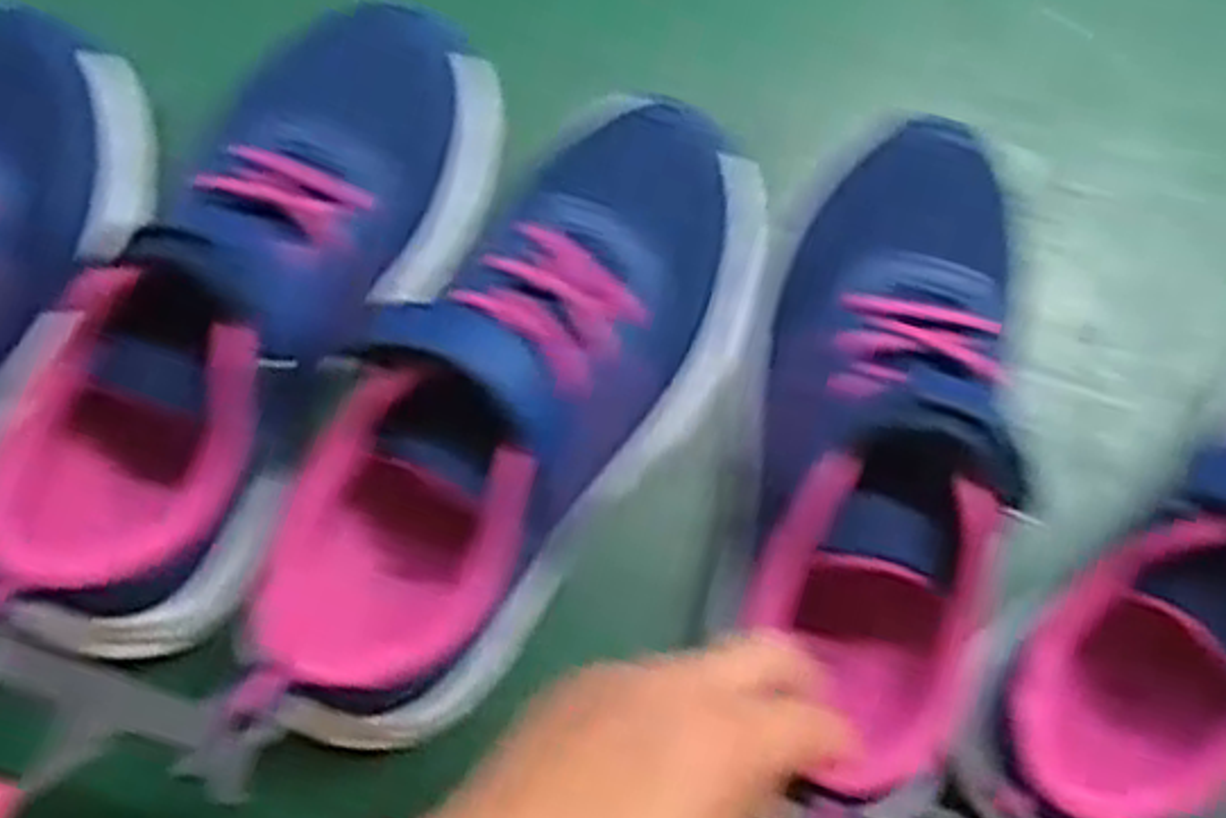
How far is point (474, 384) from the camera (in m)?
0.42
